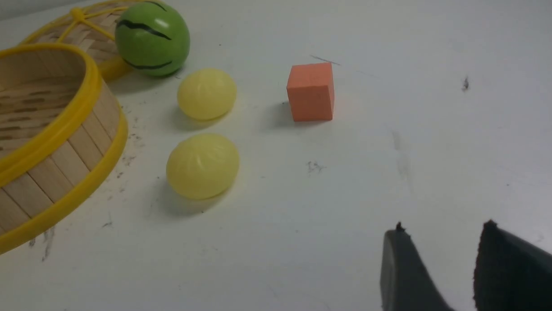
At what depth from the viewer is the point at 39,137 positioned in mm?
296

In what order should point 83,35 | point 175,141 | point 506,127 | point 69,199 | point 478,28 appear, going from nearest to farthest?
point 506,127, point 69,199, point 175,141, point 478,28, point 83,35

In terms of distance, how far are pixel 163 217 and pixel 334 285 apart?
0.138 meters

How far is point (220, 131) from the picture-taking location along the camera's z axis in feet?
1.205

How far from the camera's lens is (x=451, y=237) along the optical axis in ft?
0.804

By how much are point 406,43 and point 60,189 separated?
1.116 ft

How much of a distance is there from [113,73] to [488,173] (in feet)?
1.293

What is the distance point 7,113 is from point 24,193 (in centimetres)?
15.7

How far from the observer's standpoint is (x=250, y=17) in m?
0.531

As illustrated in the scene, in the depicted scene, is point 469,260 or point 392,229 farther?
point 392,229

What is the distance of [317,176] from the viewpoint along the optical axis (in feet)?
0.993

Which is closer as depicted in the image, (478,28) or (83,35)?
(478,28)

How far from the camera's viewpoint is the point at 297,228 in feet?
0.893

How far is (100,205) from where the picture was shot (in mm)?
327

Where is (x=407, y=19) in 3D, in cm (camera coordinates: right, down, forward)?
(14.3, -14.8, 44.7)

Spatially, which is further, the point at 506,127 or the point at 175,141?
the point at 175,141

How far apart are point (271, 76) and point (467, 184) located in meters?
0.221

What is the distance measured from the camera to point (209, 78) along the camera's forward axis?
0.365 meters

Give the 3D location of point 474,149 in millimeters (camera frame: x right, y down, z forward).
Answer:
(142, -4, 292)

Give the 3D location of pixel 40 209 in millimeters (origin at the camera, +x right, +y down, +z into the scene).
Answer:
(-176, 40, 310)

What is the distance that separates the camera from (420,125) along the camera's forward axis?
1.052ft

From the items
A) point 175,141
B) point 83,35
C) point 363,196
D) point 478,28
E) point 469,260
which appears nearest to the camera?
point 469,260

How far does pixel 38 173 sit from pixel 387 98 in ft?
0.919
